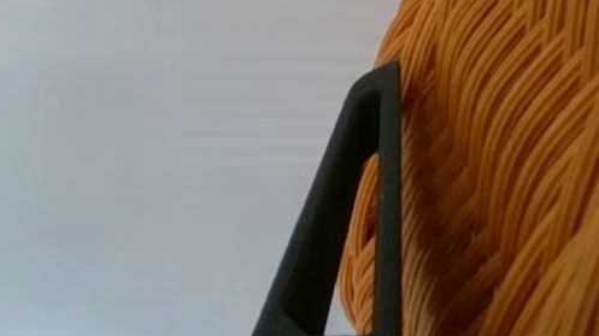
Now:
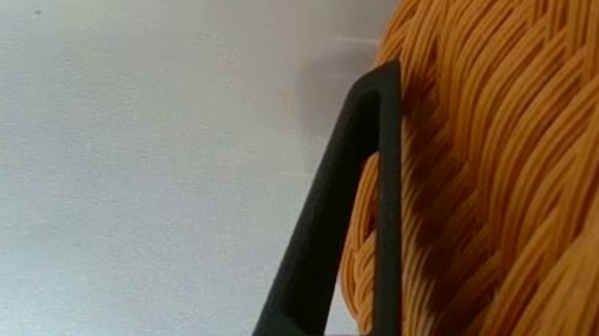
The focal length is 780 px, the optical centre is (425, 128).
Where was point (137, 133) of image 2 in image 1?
[301, 61]
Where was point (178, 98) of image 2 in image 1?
[329, 33]
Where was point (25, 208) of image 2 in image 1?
[223, 125]
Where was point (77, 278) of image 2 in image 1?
[254, 189]
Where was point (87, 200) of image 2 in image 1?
[264, 118]
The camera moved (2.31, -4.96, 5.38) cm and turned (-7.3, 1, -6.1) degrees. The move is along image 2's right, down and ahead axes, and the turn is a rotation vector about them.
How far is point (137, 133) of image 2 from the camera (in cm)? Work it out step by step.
In image 1: (301, 61)
Lens distortion: small
Without the rotation = (301, 61) rotated by (7.3, -1, 6.1) degrees = (298, -55)
Disparity in y = -55 - 133 = -188 px
Pixels from centre = -55 - 128 = -183 px
Depth = (focal length * move down - pixels from centre * move ahead) / disparity = (780 * (-4.96) - (-183) * 5.38) / (-188) = (-3868.8 - (-984.54)) / (-188) = -2884.26 / (-188) = 15.3 cm
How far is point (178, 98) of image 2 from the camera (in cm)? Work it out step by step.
In image 1: (329, 33)
Lens distortion: small
Without the rotation = (329, 33) rotated by (7.3, -1, 6.1) degrees = (329, -81)
Disparity in y = -81 - 98 = -179 px
Pixels from centre = -81 - 128 = -209 px
Depth = (focal length * move down - pixels from centre * move ahead) / disparity = (780 * (-4.96) - (-209) * 5.38) / (-179) = (-3868.8 - (-1124.42)) / (-179) = -2744.38 / (-179) = 15.3 cm
